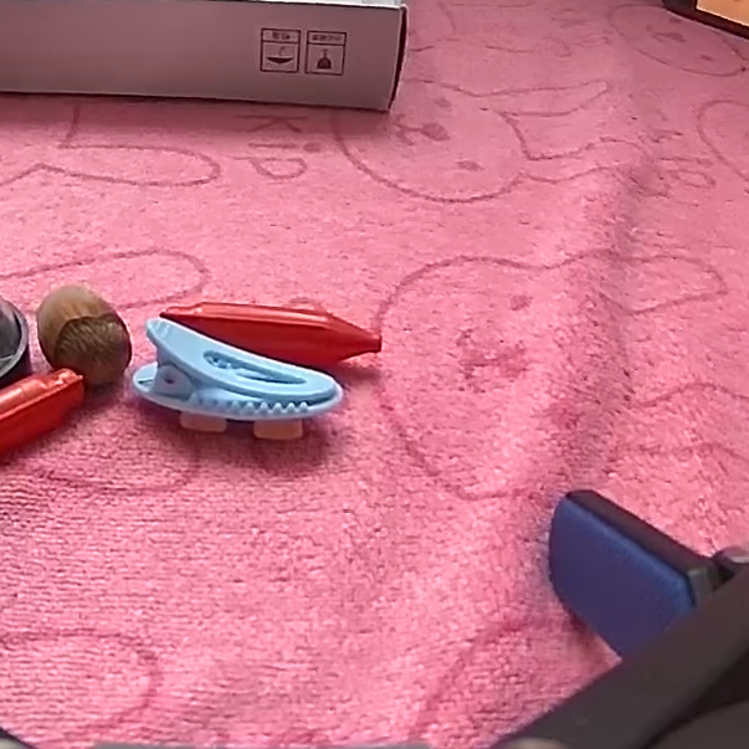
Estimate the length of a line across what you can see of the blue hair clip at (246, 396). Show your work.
Real size ≈ 3.4 cm
Opposite edges: (151, 362), (314, 421)
Apparent size = √((314 − 151)² + (421 − 362)²) = 173 px
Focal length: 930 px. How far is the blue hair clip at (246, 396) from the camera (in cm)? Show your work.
Depth = focal length × real size / apparent size = 930 × 3.4 / 173 = 18.3 cm
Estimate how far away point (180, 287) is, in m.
0.218
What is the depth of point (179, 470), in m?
0.171
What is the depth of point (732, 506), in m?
0.164
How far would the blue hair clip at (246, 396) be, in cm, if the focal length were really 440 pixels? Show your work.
Depth = focal length × real size / apparent size = 440 × 3.4 / 173 = 8.6 cm
